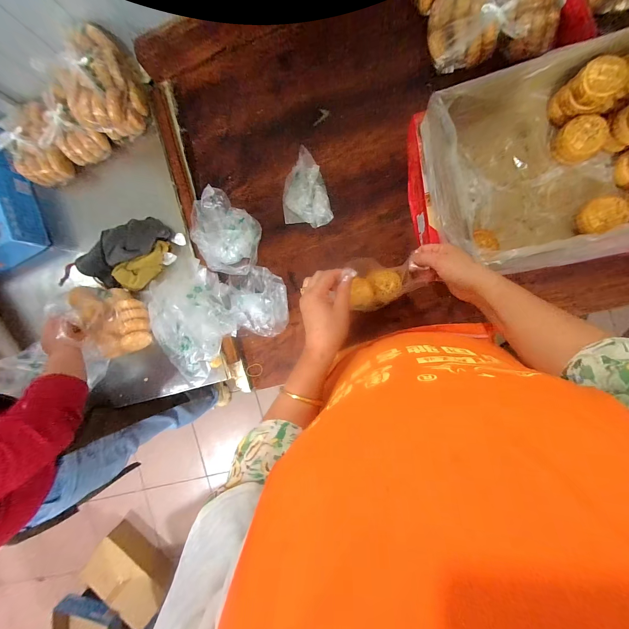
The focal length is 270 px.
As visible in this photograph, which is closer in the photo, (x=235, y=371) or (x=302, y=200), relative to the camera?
(x=302, y=200)

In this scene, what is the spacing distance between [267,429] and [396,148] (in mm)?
641

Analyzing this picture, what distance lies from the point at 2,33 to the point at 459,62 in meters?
0.913

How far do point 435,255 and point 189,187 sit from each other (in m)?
0.626

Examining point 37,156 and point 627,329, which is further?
point 627,329

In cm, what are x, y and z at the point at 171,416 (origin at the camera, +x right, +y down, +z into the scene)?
(-50.8, 36.4, 97.0)

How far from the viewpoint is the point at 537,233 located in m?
0.512

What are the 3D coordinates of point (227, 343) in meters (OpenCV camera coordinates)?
(-0.221, 0.074, 0.690)

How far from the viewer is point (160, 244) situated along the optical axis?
0.672 metres

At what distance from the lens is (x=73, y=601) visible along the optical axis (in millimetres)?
1442

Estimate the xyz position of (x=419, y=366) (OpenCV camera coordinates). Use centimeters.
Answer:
(9.8, 4.8, 25.3)

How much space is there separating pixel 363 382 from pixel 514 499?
13.9 cm

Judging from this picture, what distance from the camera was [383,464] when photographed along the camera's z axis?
185 millimetres

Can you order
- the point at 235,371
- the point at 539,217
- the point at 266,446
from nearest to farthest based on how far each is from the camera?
the point at 266,446 → the point at 539,217 → the point at 235,371

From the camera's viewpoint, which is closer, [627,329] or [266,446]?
[266,446]

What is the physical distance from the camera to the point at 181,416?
1020mm

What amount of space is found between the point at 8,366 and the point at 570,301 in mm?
1338

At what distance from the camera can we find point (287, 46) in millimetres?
628

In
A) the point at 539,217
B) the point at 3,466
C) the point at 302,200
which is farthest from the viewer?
the point at 302,200

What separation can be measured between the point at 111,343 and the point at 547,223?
3.140ft

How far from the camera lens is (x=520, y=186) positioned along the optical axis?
1.687 feet

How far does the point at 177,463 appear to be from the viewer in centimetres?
175.8

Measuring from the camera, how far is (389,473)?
0.585ft
